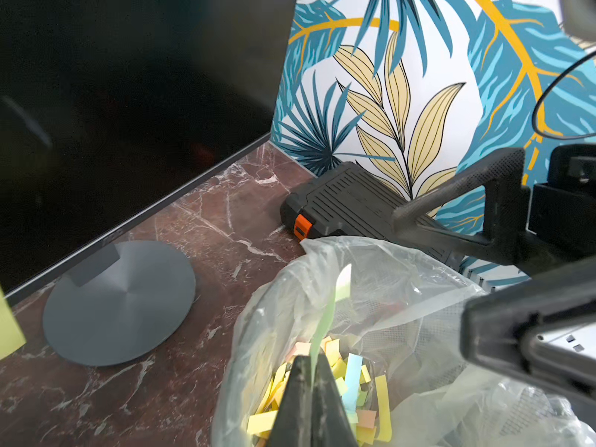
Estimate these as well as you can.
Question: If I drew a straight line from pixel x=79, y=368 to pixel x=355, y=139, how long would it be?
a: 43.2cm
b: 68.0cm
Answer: b

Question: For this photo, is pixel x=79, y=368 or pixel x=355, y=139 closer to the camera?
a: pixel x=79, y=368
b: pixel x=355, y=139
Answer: a

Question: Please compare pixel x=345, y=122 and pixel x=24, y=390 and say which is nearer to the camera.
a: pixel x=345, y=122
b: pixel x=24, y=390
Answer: b

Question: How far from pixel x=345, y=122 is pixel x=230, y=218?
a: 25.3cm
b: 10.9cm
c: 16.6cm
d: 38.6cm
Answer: d

